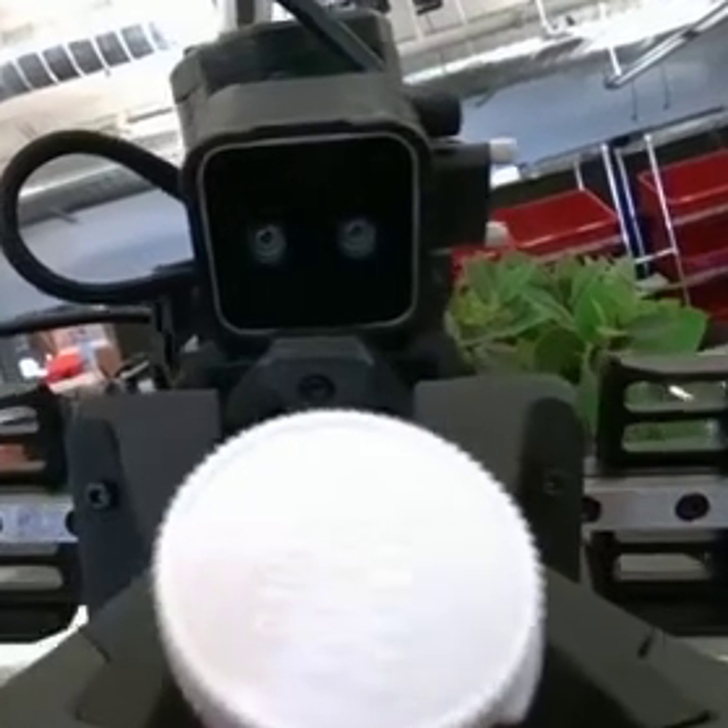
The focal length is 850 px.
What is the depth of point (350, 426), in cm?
6.9
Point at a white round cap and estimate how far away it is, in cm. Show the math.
Position in the image: (345, 567)
Edges: (155, 594), (541, 594)
Size in the image = 541 - 155 = 386 px
Physical size ≈ 2.8 cm
Distance = focal length · physical size / size in the image = 850 · 2.8 / 386 = 6.2 cm
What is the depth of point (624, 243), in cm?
453.6
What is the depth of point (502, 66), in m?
4.821
